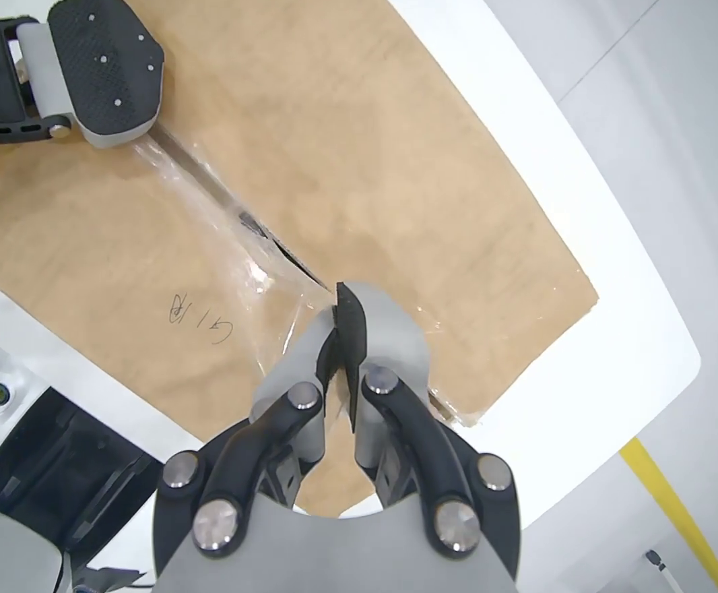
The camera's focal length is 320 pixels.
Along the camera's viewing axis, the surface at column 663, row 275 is 107.9 centimetres out.
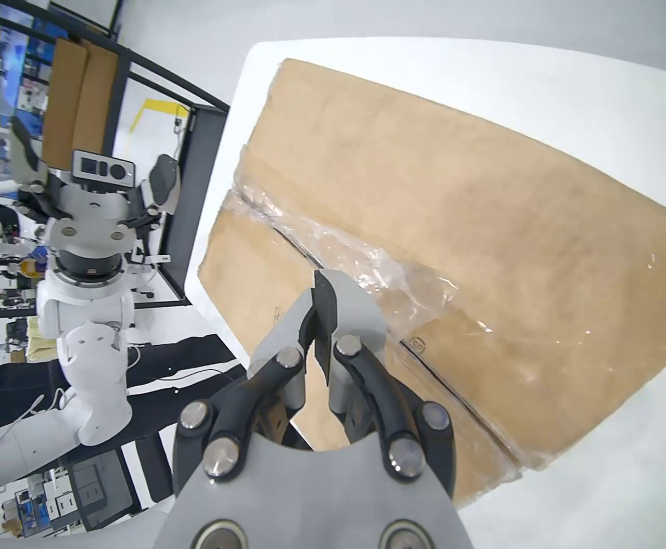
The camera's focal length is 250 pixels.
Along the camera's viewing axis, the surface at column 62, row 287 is 27.3 centimetres out.
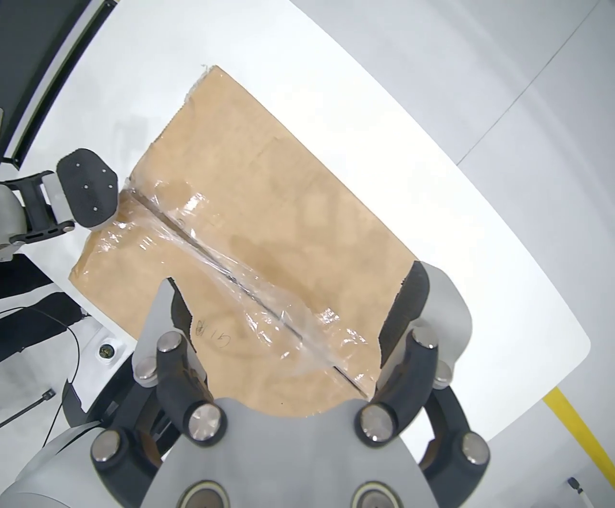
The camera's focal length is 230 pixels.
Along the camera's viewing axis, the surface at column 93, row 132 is 33.8 centimetres out.
